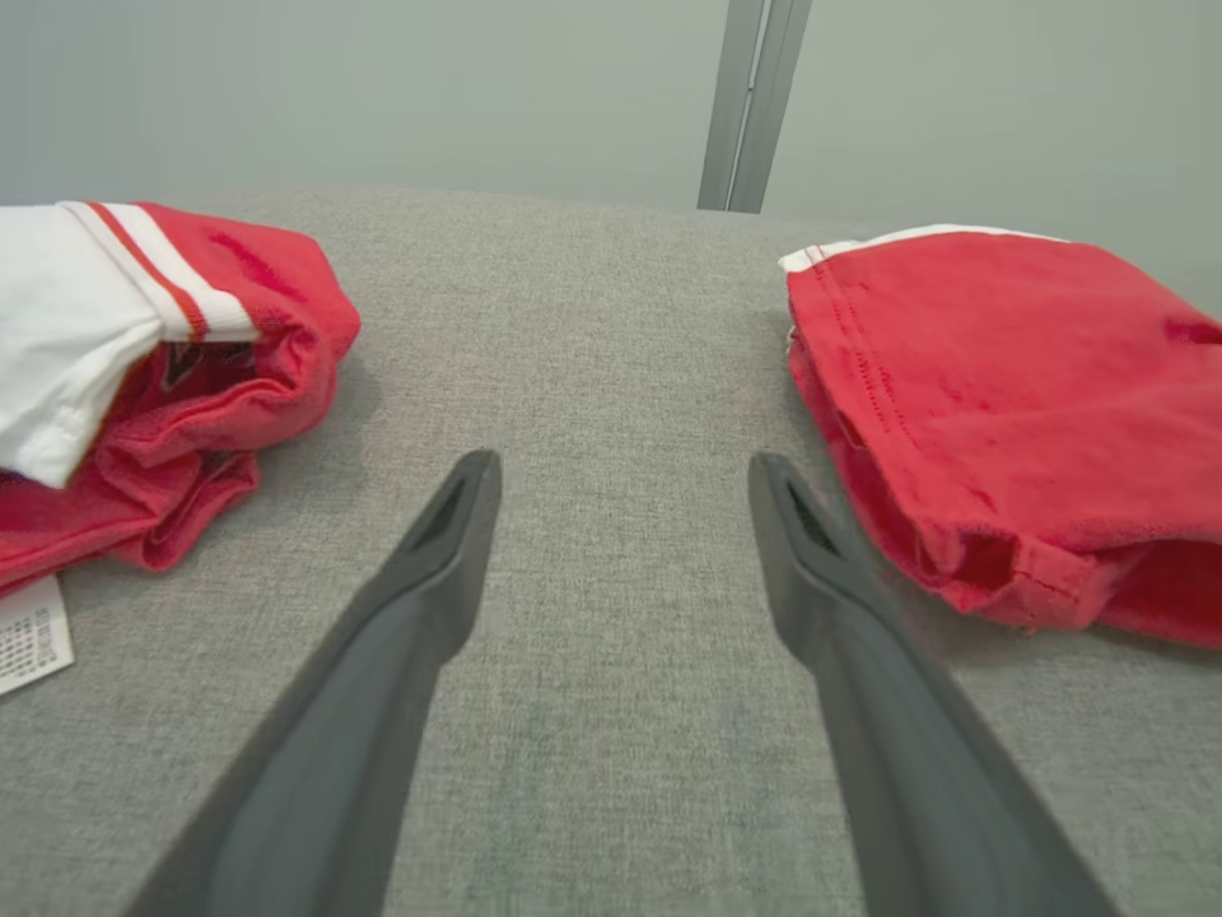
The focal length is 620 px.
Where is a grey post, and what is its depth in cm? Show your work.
Pixel: (735, 102)
Edges: (713, 98), (784, 109)
Apparent span = sqrt((784 - 713)**2 + (109 - 98)**2) = 72 px
Real span ~ 7.3 cm
Depth = focal length * real span / apparent span = 620 * 7.3 / 72 = 62.9 cm
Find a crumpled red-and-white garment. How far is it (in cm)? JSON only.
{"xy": [108, 344], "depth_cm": 14.1}
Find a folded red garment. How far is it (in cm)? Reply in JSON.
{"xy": [1064, 422], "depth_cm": 15.5}
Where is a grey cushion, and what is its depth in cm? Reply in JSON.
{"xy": [582, 317], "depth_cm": 26.4}
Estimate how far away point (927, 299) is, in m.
0.20
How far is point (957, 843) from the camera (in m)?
0.05
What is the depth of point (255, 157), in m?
0.66
